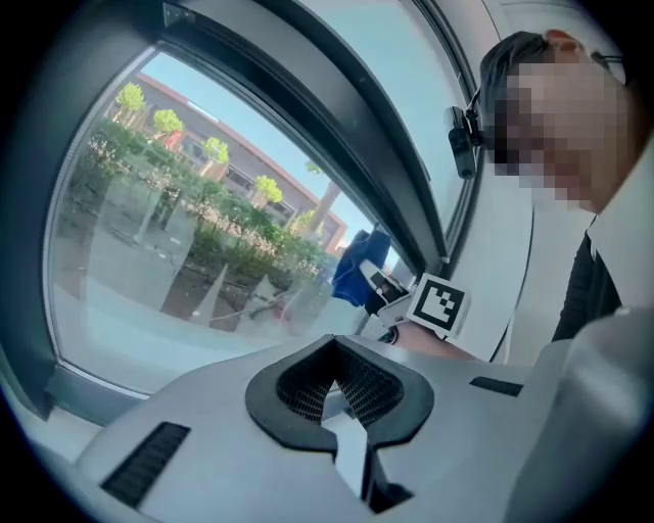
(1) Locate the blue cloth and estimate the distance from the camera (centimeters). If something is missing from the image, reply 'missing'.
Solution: <355, 271>, 27.7 centimeters
